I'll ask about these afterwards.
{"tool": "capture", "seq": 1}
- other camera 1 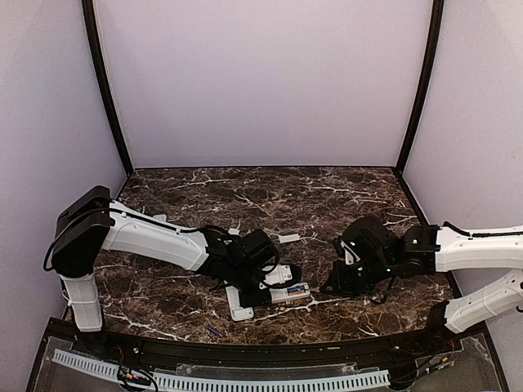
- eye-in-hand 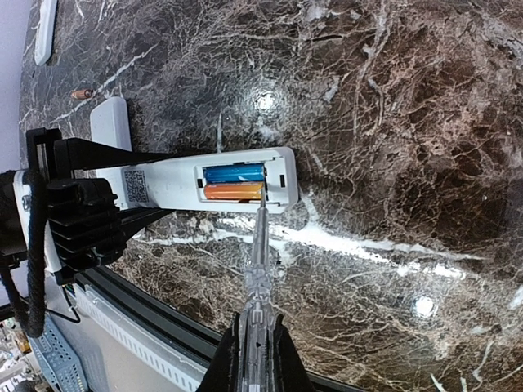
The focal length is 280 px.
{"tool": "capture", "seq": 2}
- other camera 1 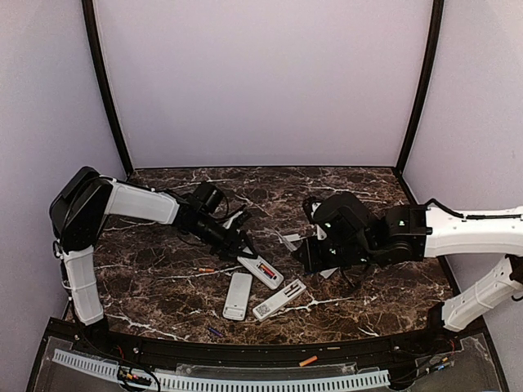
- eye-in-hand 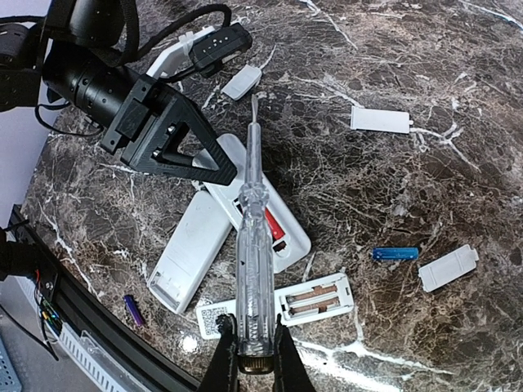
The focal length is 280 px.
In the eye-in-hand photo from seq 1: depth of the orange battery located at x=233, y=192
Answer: 16.3 centimetres.
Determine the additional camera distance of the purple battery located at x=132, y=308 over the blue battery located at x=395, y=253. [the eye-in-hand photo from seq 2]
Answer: 8.2 centimetres.
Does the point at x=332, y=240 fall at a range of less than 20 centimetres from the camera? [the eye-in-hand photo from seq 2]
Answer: No.
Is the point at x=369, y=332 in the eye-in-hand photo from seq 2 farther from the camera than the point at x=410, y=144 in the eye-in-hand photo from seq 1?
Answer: Yes.
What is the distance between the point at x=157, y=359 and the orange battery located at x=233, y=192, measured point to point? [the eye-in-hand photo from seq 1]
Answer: 25.8 centimetres.
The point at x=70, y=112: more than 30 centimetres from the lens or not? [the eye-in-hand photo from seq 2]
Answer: Yes.
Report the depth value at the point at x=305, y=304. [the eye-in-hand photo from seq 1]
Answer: 17.5 centimetres.
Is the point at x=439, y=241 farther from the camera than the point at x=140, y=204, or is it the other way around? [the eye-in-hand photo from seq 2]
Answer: The point at x=140, y=204.
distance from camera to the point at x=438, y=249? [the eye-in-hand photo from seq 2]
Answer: 21.3 centimetres.
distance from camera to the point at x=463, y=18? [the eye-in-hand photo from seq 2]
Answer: 24.6 centimetres.
